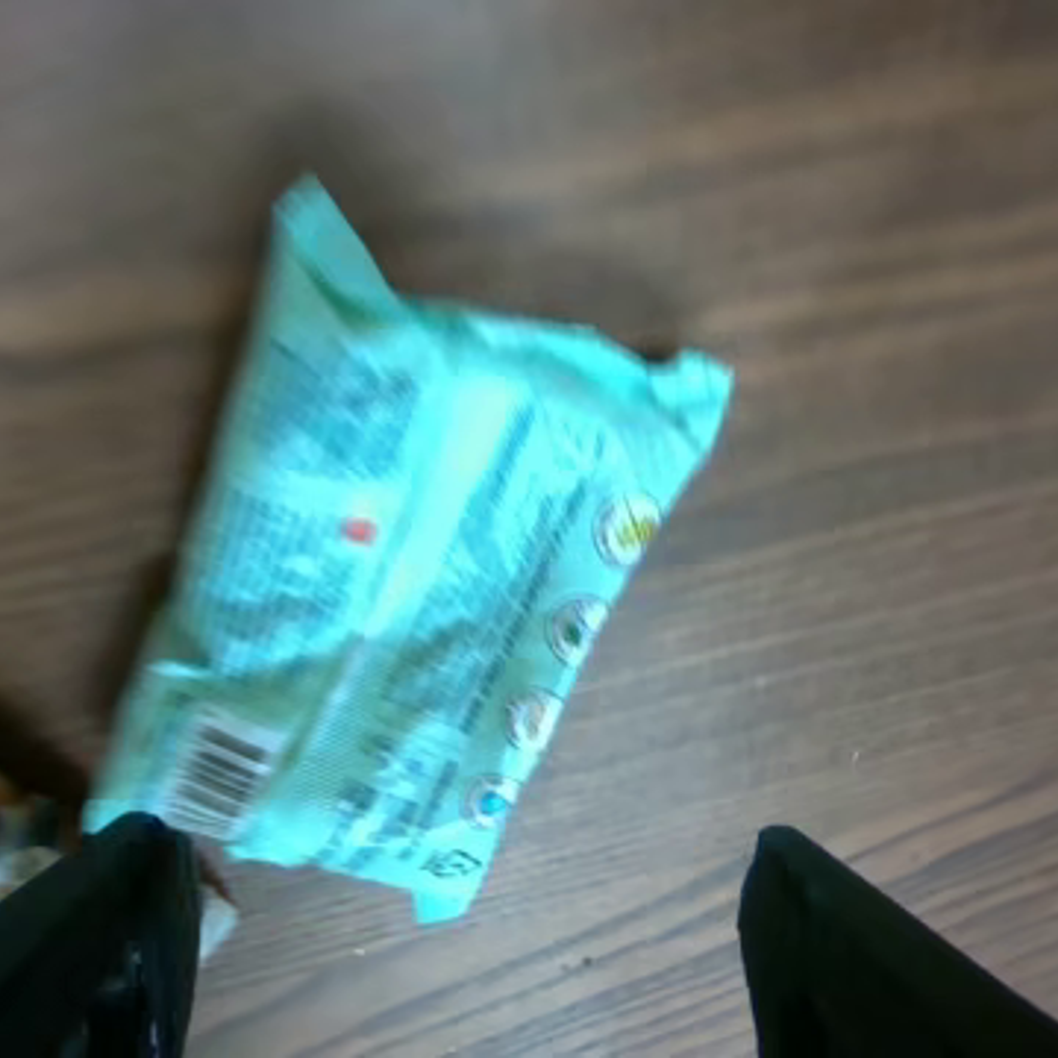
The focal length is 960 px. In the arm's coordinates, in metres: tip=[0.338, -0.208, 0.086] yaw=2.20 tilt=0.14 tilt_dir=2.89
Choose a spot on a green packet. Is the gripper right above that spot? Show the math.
Green packet: at (462, 451)
Spot straight below the gripper: (408, 578)
Error right in the picture ≈ 0.008 m
Error up in the picture ≈ 0.024 m
Picture right, in the arm's axes = (cos(yaw), sin(yaw)) = (cos(2.20), sin(2.20)) = (-0.589, 0.808)
Picture up, in the arm's axes = (-sin(yaw), cos(yaw)) = (-0.808, -0.589)
Move = error right · picture right + error up · picture up = 0.008 · (-0.589, 0.808) + 0.024 · (-0.808, -0.589) = (-0.024, -0.008) m
New position = tip + move = (0.338, -0.208) + (-0.024, -0.008) = (0.314, -0.216) m
Length of the move = √((-0.024)² + (-0.008)²) = 0.025 m
Lined up (within 0.02 m)? 0.025 ≥ 0.02, so no
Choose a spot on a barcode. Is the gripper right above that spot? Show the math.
Barcode: at (227, 765)
Spot straight below the gripper: (408, 578)
Error right in the picture ≈ -0.033 m
Error up in the picture ≈ -0.034 m
Picture right, in the arm's axes = (cos(yaw), sin(yaw)) = (cos(2.20), sin(2.20)) = (-0.589, 0.808)
Picture up, in the arm's axes = (-sin(yaw), cos(yaw)) = (-0.808, -0.589)
Move = error right · picture right + error up · picture up = -0.033 · (-0.589, 0.808) + (-0.034) · (-0.808, -0.589) = (0.047, -0.007) m
New position = tip + move = (0.338, -0.208) + (0.047, -0.007) = (0.385, -0.215) m
Length of the move = √(0.047² + (-0.007)²) = 0.048 m
Lined up (within 0.02 m)? 0.048 ≥ 0.02, so no
